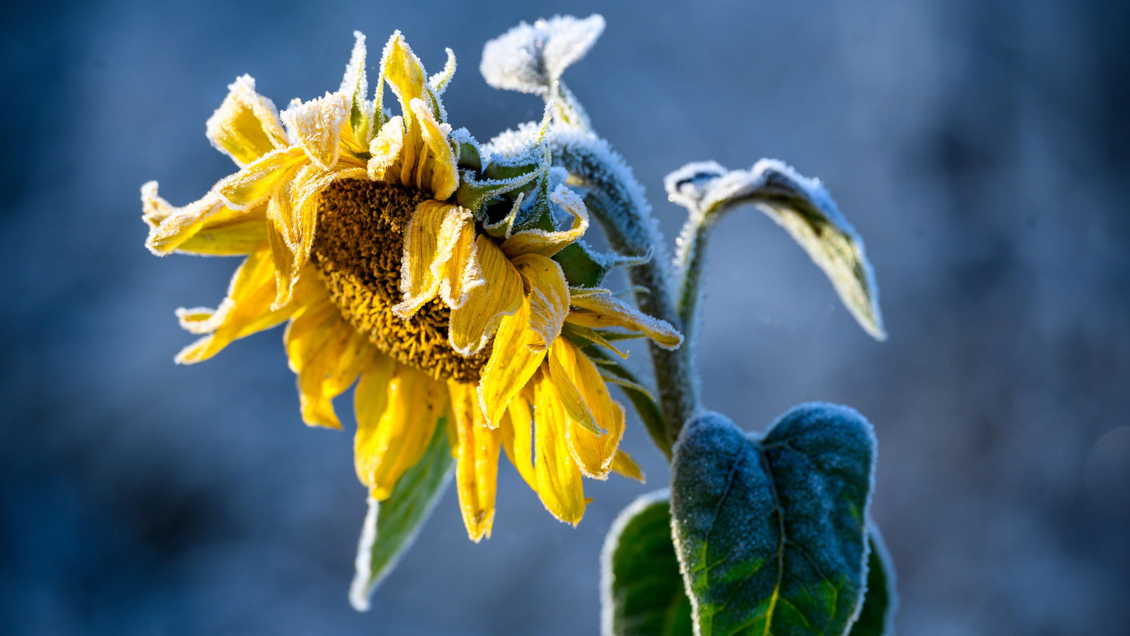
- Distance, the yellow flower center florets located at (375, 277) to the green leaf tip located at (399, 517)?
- roughly 8.2cm
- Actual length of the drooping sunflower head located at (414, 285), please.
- roughly 13.9cm
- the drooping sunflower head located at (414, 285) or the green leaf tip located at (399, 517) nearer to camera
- the drooping sunflower head
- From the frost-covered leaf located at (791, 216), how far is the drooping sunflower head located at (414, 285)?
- roughly 12.5cm
